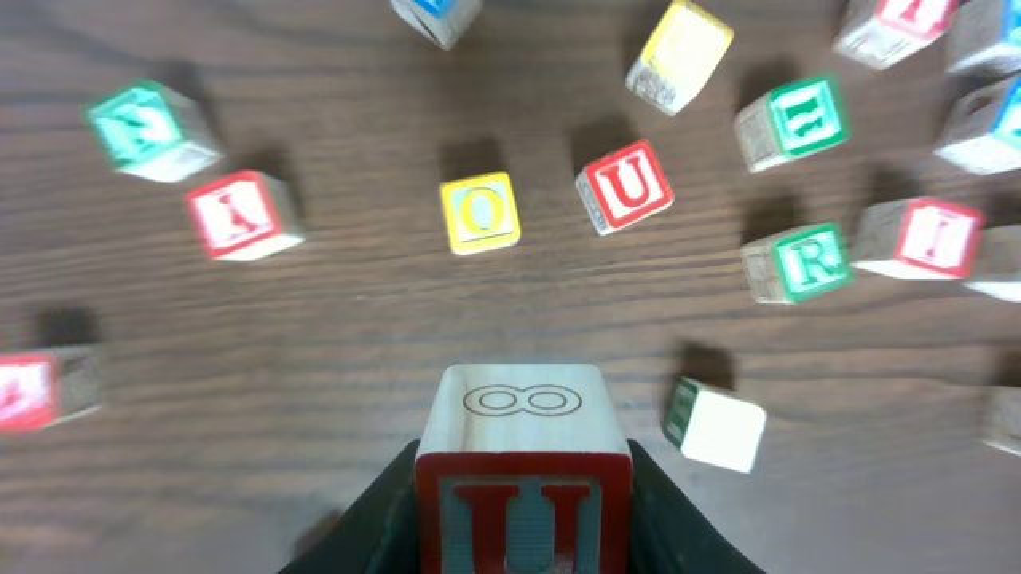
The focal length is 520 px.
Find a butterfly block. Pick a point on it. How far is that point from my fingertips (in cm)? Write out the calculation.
Where the fingertips would meet: pixel (509, 471), depth ≈ 9.5 cm
Butterfly block: pixel (792, 125), depth ≈ 22.1 cm
Forward = object depth − fingertip depth = 22.1 − 9.5 = 12.6 cm
Right of the fingertips ≈ 12.0 cm
Down from the fingertips ≈ -10.4 cm
Straight-line distance = √(forward² + right² + down²) = √(12.6² + 12.0² + (-10.4)²) = 20.3 cm
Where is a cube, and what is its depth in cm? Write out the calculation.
Pixel: (689, 42)
Edges: (648, 39), (709, 77)
Apparent size = √((709 − 648)² + (77 − 39)²) = 72 px
True size ≈ 3.1 cm
Depth = focal length × true size ÷ apparent size = 520 × 3.1 ÷ 72 = 22.4 cm
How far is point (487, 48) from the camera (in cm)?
24.6
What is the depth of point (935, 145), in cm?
25.3
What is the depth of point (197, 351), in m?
0.246
